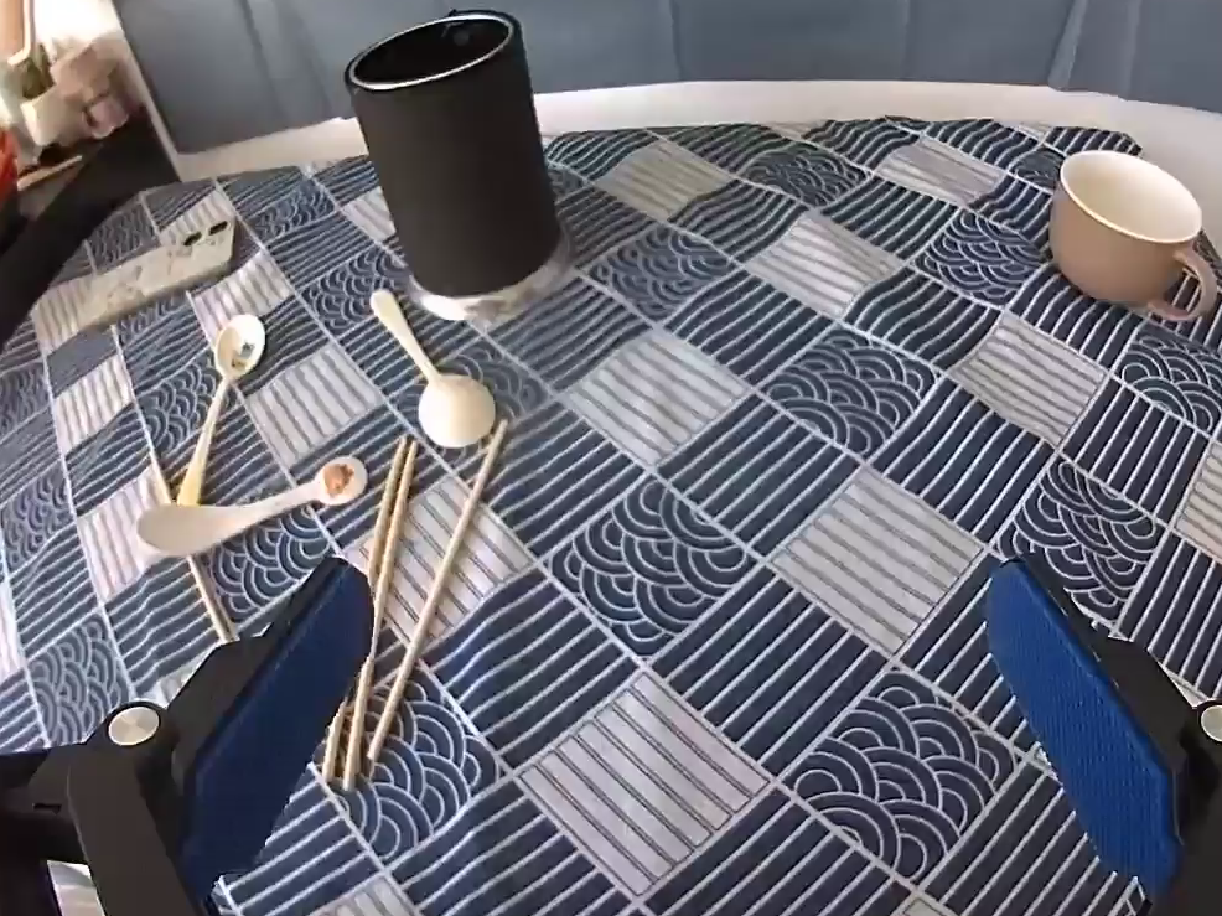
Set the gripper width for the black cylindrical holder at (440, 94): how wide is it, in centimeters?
9.7
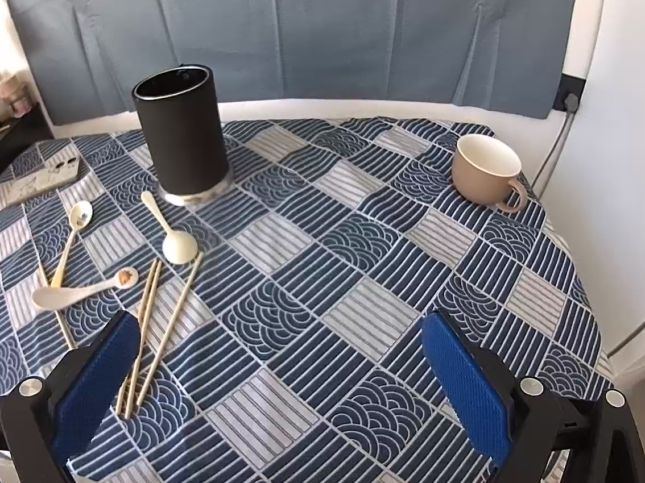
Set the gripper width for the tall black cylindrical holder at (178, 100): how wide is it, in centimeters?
9.6
